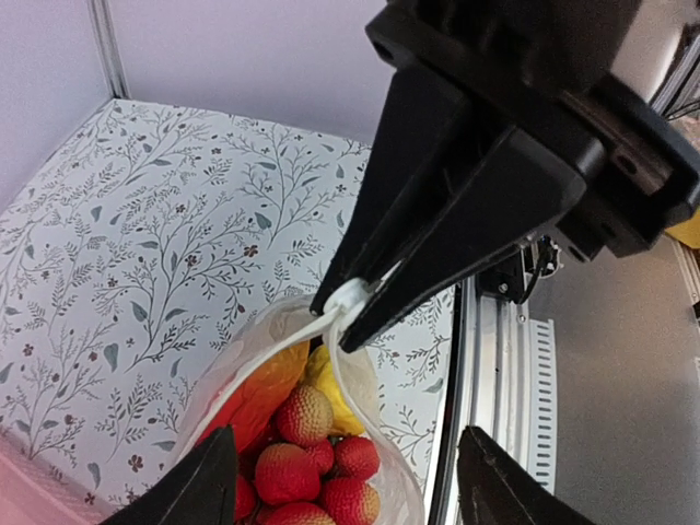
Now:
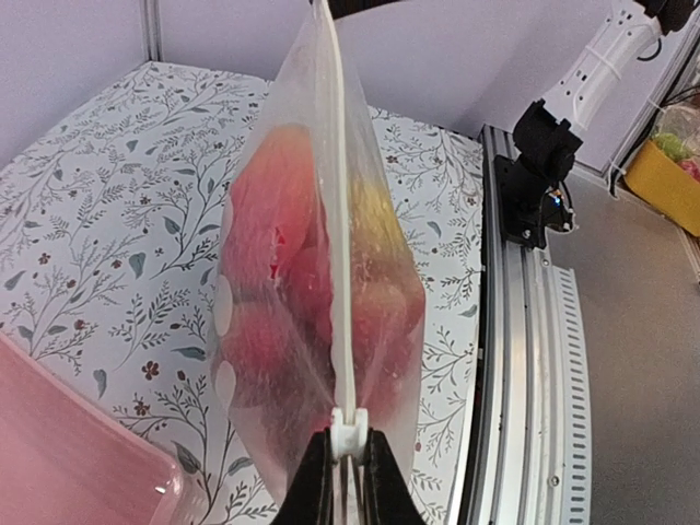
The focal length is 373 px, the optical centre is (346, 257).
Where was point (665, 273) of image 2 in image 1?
[656, 303]
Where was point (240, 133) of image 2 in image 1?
[202, 191]
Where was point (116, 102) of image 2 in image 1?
[80, 156]
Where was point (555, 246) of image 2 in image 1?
[534, 296]
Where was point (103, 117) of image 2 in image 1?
[68, 177]
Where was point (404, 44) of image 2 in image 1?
[373, 66]
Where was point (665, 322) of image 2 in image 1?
[650, 362]
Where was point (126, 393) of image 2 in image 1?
[118, 484]
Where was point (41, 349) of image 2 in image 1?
[39, 443]
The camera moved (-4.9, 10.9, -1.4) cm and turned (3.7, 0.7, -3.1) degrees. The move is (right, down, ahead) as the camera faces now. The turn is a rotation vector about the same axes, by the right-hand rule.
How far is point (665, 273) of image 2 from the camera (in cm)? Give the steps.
In image 1: (656, 303)
Lens distortion: too large to triangulate
Estimated depth ~ 49.4 cm
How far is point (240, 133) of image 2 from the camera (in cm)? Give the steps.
In image 1: (202, 191)
Lens distortion: too large to triangulate
Estimated depth ~ 51.2 cm
